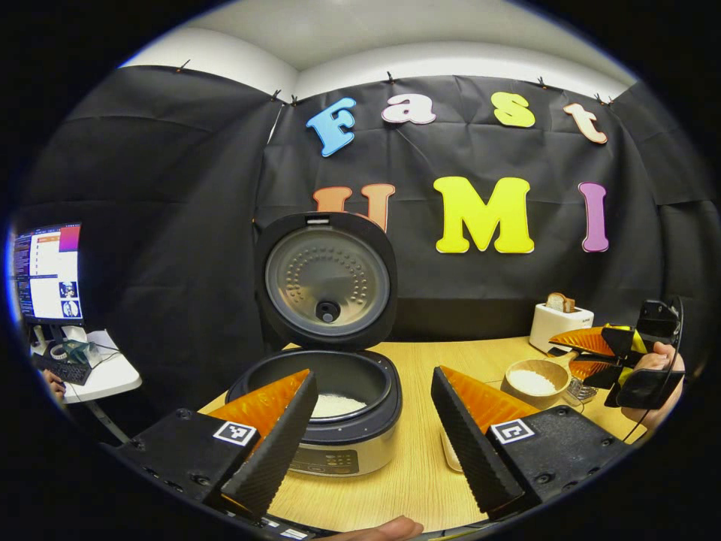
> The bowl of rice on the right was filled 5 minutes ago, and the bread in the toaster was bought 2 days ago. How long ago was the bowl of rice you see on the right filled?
The bowl of rice was filled 5 minutes ago.
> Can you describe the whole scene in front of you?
A light wooden table stands in front of black curtains decorated with large colourful letters, and an open appliance with rice inside sits on it beside a bowl of rice and a white toaster with bread. Two black and orange gripper fingers reach in from the bottom, and a hand on the right holds another similar gripper. On the left, a lit monitor and a keyboard are on or near a white table.
> Can you tell how far the rice cooker @ (331,406) is from the camera, in cm? Roughly is fine.
~34 centimeters.
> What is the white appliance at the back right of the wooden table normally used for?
Toasting bread
> Tell me if the spot at pixel (367,439) is beyond 40 centimeters from the camera. True or false?
False.
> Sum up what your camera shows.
A gripper's fingers reach towards an open rice cooker on a wooden table, with colourful letters hanging on a black curtain behind it.
